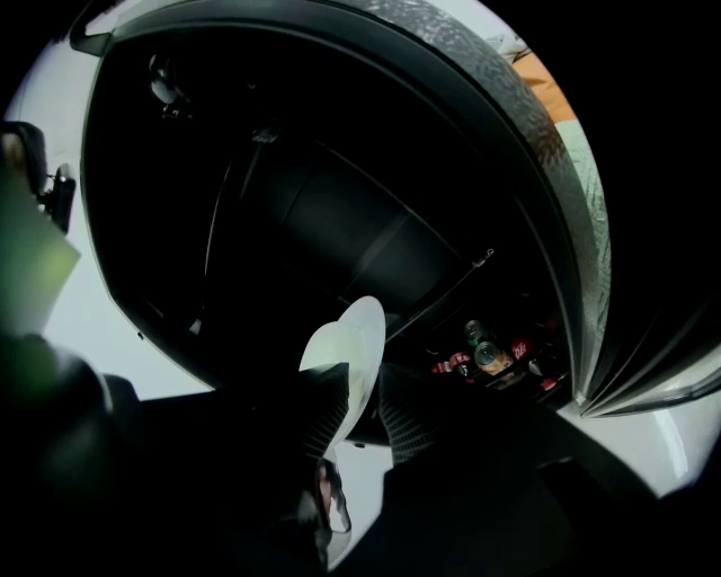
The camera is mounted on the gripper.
Input: depth of point (466, 355)
(Unit: centimetres) Leave out the unit.
Output: 37.2
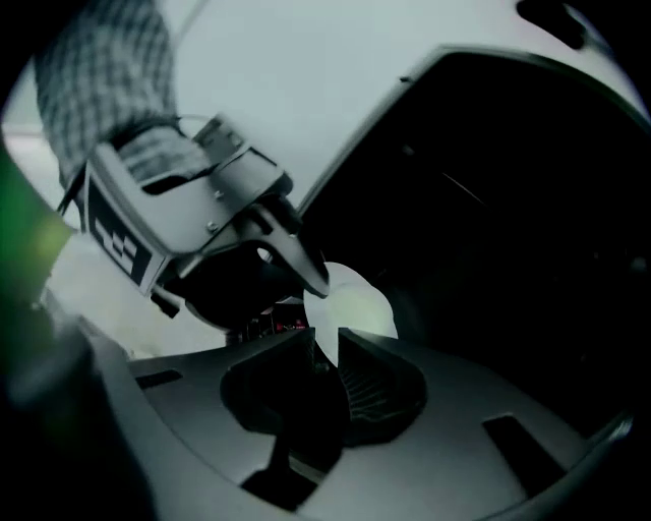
Input: depth of point (277, 120)
(Unit: centimetres) Leave out the unit.
Output: 29.6
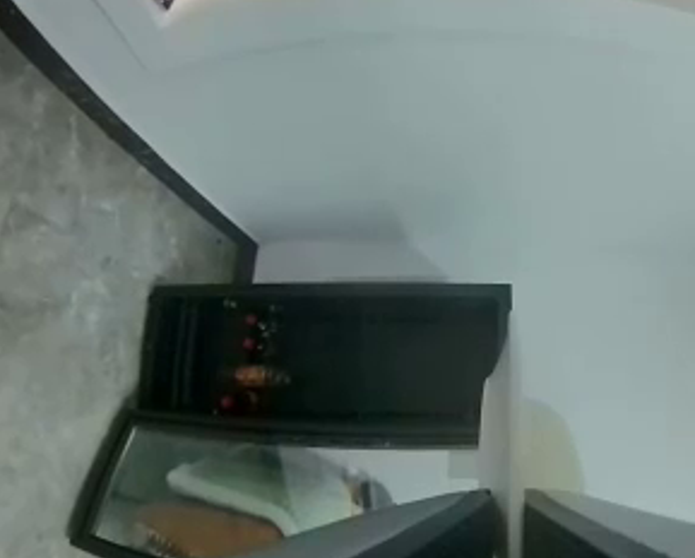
Input: depth of point (347, 369)
(Unit: centimetres) Leave out the unit.
Output: 110.4
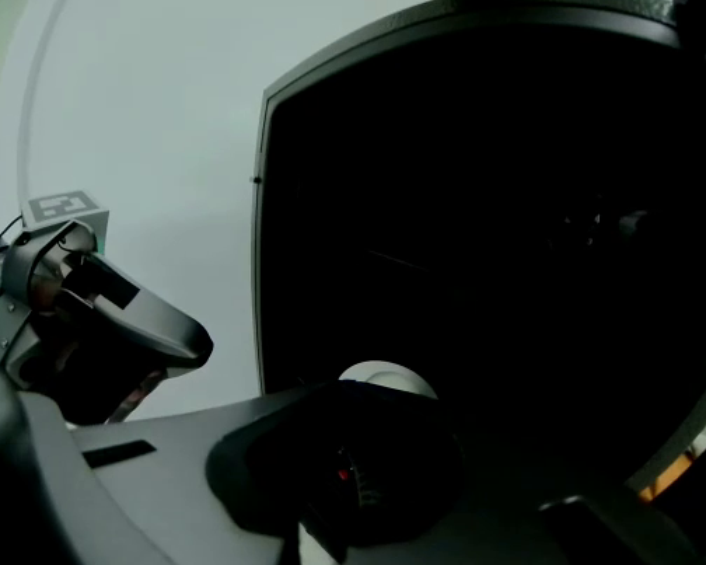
Input: depth of point (170, 253)
(Unit: centimetres) Leave out the unit.
Output: 36.0
